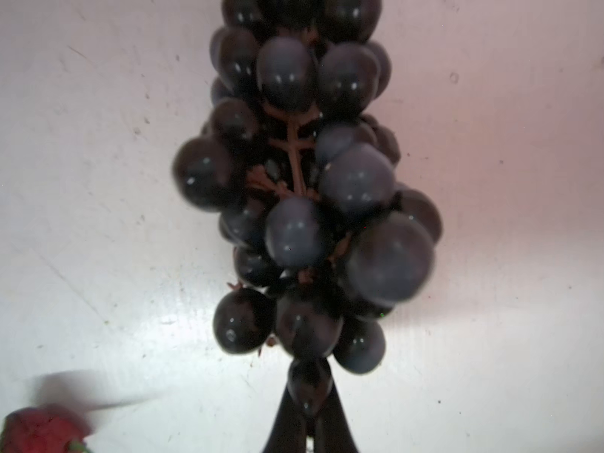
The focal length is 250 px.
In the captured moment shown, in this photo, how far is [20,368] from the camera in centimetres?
12.6

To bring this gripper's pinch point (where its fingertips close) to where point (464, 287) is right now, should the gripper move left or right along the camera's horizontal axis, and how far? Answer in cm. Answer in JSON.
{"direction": "right", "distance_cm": 8.3}

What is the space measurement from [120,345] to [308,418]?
10.8 cm

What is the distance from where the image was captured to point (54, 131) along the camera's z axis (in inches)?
4.43

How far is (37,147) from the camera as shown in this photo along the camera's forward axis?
0.371 feet

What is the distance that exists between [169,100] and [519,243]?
181 mm

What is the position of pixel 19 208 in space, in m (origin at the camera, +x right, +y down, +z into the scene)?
(-0.124, -0.008, 0.116)

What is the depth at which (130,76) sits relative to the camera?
111 millimetres

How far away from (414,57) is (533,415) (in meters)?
0.194

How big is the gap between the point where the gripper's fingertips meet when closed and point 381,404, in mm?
72

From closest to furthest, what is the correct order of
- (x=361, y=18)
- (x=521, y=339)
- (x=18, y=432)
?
(x=361, y=18)
(x=18, y=432)
(x=521, y=339)

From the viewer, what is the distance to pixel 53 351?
12.5 cm

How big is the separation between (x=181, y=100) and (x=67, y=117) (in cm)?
4.8

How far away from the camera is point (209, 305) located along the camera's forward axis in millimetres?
126

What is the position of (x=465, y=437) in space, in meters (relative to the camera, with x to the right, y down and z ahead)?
(0.093, 0.112, 0.141)

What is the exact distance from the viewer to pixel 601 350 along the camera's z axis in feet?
0.449

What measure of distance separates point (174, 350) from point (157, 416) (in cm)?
3.6

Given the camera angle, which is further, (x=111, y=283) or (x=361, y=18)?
(x=111, y=283)

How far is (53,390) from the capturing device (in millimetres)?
128

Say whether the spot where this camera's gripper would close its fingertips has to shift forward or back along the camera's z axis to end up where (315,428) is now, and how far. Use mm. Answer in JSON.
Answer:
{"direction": "back", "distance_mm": 30}

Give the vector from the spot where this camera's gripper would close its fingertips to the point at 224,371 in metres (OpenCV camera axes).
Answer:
(-0.042, 0.019, 0.036)

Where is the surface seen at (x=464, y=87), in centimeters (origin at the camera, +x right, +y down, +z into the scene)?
(7.7, -6.2, 11.7)

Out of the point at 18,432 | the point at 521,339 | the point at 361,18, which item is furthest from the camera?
the point at 521,339

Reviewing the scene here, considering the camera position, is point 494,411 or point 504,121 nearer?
point 504,121

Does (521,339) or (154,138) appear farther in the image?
(521,339)

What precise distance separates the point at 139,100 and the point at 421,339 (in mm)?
173

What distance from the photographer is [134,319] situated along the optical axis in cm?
12.5
